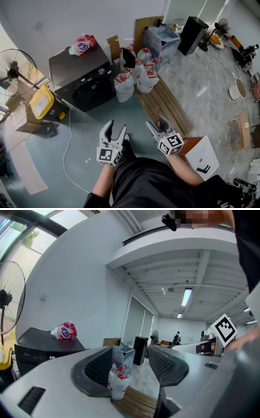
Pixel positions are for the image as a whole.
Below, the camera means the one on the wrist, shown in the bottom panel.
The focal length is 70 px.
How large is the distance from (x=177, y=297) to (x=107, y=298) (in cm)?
272.7

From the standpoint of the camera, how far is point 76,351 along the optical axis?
1.482 ft

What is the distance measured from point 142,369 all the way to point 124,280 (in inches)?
119.61

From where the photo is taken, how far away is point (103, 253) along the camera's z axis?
128.8 centimetres

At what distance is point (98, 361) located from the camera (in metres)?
0.061

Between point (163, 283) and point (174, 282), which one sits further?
point (163, 283)

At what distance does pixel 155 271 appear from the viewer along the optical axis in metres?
1.590

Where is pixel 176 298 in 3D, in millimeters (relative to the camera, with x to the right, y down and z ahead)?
(1984, -681, 2595)

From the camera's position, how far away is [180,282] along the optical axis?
165.5cm

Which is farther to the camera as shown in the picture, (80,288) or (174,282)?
(174,282)

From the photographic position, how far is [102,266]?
1.363 m

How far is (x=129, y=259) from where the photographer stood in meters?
1.177

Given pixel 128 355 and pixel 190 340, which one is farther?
pixel 190 340

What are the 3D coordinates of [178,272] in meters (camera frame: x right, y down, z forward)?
(1.228, -1.056, 1.376)

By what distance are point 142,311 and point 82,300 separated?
2913 mm

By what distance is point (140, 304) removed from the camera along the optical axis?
3343 millimetres

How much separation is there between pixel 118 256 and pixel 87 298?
3.545 ft

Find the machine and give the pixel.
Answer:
(38, 350)
